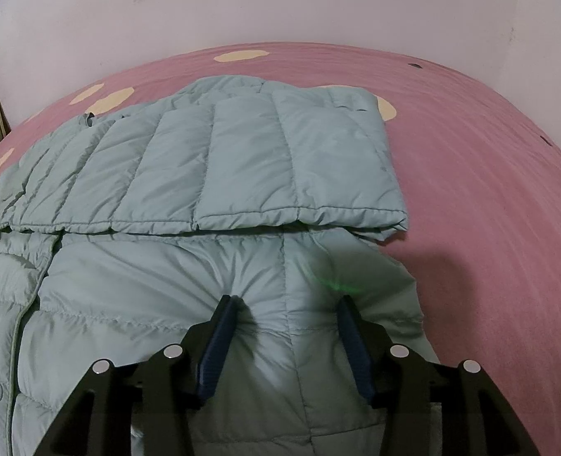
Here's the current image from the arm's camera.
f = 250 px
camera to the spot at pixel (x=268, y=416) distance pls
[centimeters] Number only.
7.9
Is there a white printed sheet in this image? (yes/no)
No.
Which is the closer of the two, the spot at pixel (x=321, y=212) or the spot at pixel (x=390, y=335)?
spot at pixel (x=390, y=335)
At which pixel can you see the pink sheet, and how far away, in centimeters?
(x=493, y=180), 17.8 centimetres
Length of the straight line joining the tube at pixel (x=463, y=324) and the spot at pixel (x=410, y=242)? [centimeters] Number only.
Not visible.
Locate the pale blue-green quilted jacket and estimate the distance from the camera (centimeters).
(x=213, y=172), 14.7 centimetres
